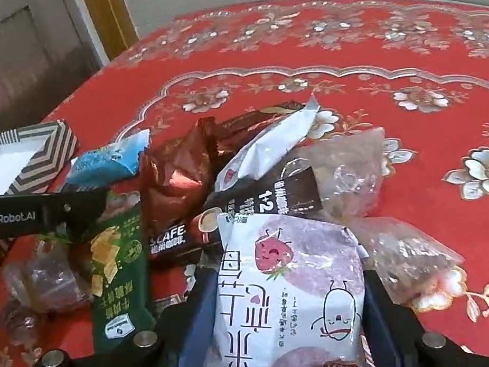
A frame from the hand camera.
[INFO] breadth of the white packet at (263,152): 1.7 cm
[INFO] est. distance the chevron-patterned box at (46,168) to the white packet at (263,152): 24.3 cm
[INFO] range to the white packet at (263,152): 16.0 cm
